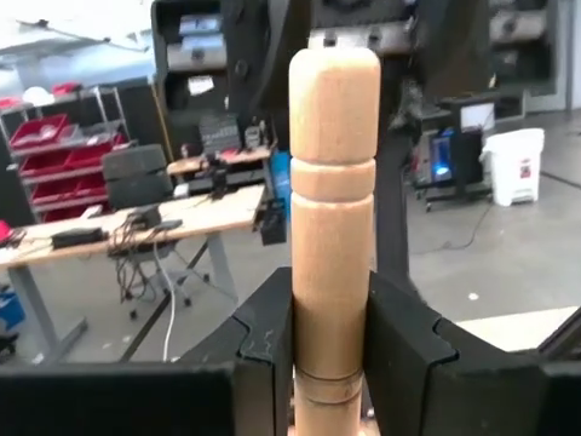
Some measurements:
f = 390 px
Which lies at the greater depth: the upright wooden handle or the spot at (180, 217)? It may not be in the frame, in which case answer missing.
spot at (180, 217)
